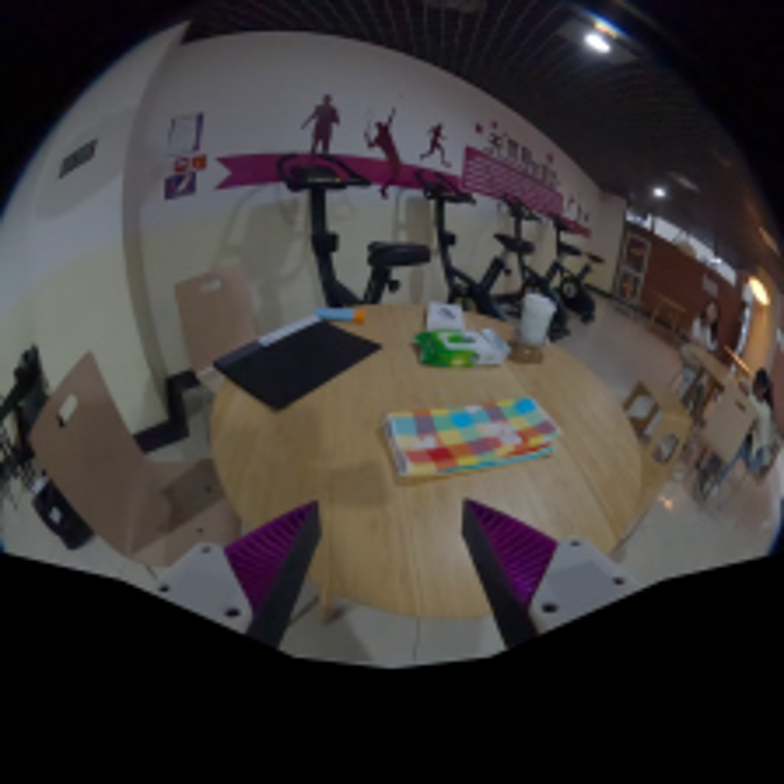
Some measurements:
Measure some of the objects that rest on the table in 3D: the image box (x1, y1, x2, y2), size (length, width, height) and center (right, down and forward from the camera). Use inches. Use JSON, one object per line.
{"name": "colorful checkered cloth", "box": [385, 399, 560, 476], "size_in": [11.1, 4.9, 1.0], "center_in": [5.4, 2.7, 18.7]}

